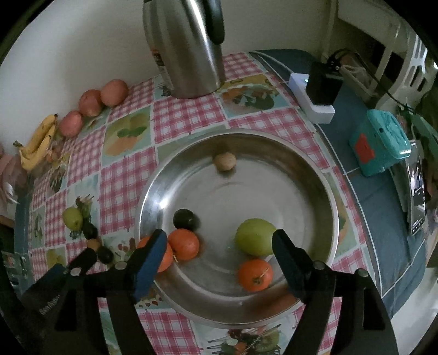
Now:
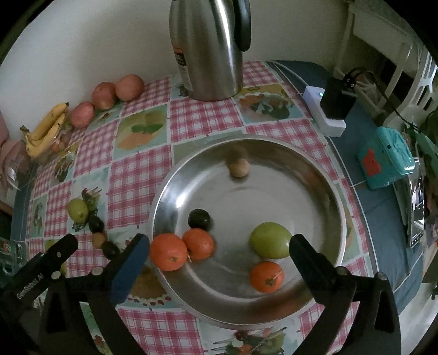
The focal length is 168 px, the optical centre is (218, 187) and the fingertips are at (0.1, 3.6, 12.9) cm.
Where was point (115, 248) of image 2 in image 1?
[109, 253]
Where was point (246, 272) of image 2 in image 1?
[234, 270]
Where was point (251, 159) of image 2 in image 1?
[236, 153]
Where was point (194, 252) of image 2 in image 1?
[179, 252]
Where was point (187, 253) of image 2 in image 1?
[173, 254]
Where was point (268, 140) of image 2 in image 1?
[250, 133]
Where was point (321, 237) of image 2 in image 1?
[312, 230]
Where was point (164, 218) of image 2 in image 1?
[150, 220]
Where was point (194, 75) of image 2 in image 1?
[174, 74]
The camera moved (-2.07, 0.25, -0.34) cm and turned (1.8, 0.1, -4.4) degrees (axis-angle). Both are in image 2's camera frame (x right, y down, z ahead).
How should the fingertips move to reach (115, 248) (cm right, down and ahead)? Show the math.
Match in image 1: (109, 253)
Lens distortion: too large to triangulate
Depth: about 19.0 cm
Right of the camera: about -14.2 cm
Down from the camera: about 8.5 cm
Offset = (right, down, depth) - fingertips = (-14.2, 8.5, 19.0) - (0.1, 3.6, 12.9) = (-14.3, 4.9, 6.1) cm
Would the fingertips close on that exact spot? no
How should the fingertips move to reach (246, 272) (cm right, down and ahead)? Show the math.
Match in image 1: (234, 270)
Lens distortion: too large to triangulate
Depth: about 17.6 cm
Right of the camera: about 3.3 cm
Down from the camera: about 9.8 cm
Offset = (right, down, depth) - fingertips = (3.3, 9.8, 17.6) - (0.1, 3.6, 12.9) = (3.2, 6.2, 4.7) cm
Would the fingertips close on that exact spot? no
